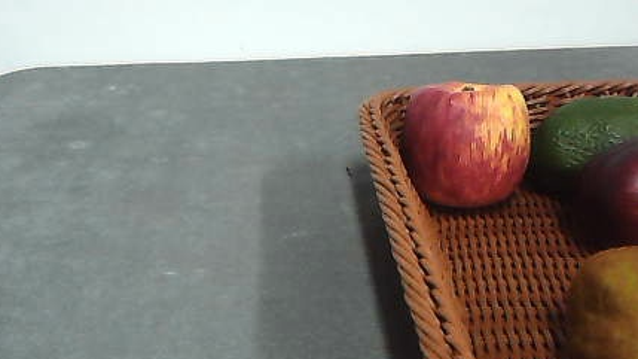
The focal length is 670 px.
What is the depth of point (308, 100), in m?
0.603
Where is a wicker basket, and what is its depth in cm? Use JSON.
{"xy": [487, 273], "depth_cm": 34.5}
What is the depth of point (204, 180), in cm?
47.2
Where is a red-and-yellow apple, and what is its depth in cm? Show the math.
Position in the image: (467, 139)
Endpoints: (466, 84), (466, 206)
Size in the image = 206 - 84 = 122 px
True size ≈ 6.7 cm
Distance = focal length × true size / size in the image = 670 × 6.7 / 122 = 36.8 cm
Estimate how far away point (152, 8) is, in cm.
67.8
